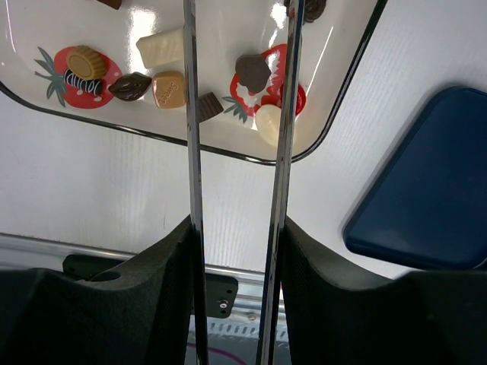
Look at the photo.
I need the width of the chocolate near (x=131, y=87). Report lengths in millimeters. 27 mm
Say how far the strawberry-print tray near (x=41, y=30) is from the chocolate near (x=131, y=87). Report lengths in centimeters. 7.1 cm
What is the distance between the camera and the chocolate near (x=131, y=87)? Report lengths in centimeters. 22.3 cm
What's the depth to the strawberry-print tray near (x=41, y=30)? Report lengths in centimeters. 21.0 cm
